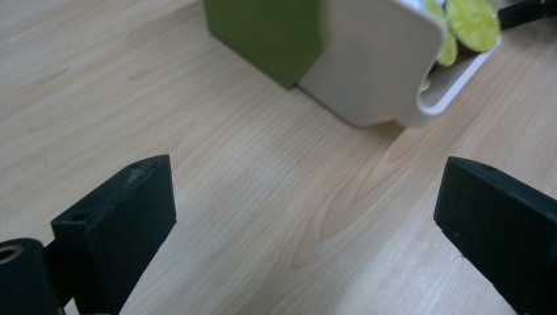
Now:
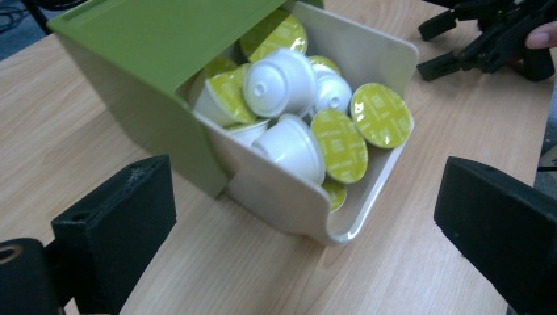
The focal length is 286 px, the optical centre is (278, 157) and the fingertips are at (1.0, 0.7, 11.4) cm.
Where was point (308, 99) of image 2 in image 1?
out of view
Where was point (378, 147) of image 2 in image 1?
[466, 47]
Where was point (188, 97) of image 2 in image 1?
out of view
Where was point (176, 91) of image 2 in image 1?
out of view
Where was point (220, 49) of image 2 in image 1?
out of view
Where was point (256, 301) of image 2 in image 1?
[322, 175]
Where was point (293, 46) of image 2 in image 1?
out of view
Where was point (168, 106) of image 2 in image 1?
out of view
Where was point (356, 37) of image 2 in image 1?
out of view
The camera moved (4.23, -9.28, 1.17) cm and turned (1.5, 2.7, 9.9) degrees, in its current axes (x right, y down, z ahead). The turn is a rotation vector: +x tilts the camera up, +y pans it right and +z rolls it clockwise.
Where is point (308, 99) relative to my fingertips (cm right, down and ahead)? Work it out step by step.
In image 1: out of view, so can't triangulate
Estimated depth ~ 19.9 cm
Right of the camera = (x - centre x) * depth / focal length = (308 - 278) * 19.9 / 286 = 2.1 cm
Down from the camera = (y - centre y) * depth / focal length = (99 - 157) * 19.9 / 286 = -4.0 cm
Offset = (right, down, depth) - fingertips = (2.1, -4.0, 19.9) - (1.0, 0.7, 11.4) = (1.1, -4.7, 8.5) cm
Would closing now pinch that exact spot? no
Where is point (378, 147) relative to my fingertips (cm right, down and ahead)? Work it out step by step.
In image 1: (466, 47)
Lens distortion: small
Without the rotation = (466, 47) rotated by (-1.5, -2.7, -9.9) degrees = (425, 30)
Shift in y = 30 - 147 = -117 px
Pixels from centre = 30 - 157 = -127 px
Depth = (focal length * move down - pixels from centre * move ahead) / shift = (286 * (-9.28) - (-127) * 1.17) / (-117) = (-2654.08 - (-148.59)) / (-117) = -2505.49 / (-117) = 21.4 cm
Right of the camera = (x - centre x) * depth / focal length = (378 - 278) * 21.4 / 286 = 7.5 cm
Down from the camera = (y - centre y) * depth / focal length = (147 - 157) * 21.4 / 286 = -0.7 cm
Offset = (right, down, depth) - fingertips = (7.5, -0.7, 21.4) - (1.0, 0.7, 11.4) = (6.5, -1.4, 10.0) cm
Would closing now pinch that exact spot? no
